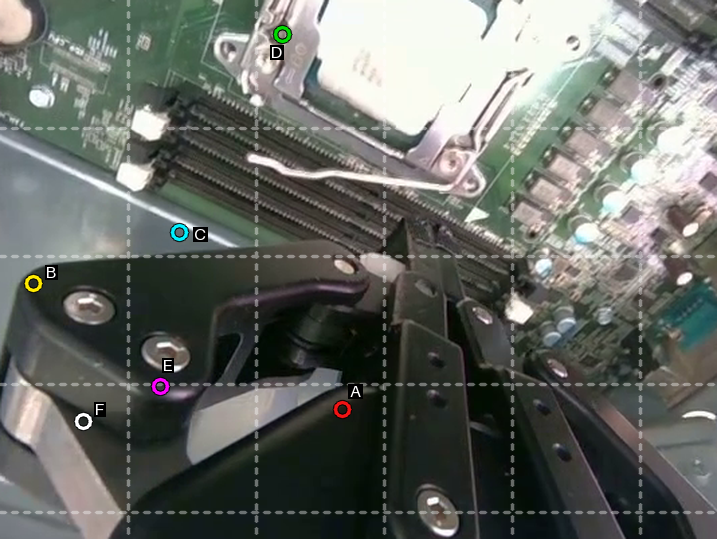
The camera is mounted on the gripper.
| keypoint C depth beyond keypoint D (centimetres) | 3.7 |
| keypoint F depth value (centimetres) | 6.8 |
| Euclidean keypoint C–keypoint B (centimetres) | 13.4 |
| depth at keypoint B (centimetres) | 7.1 |
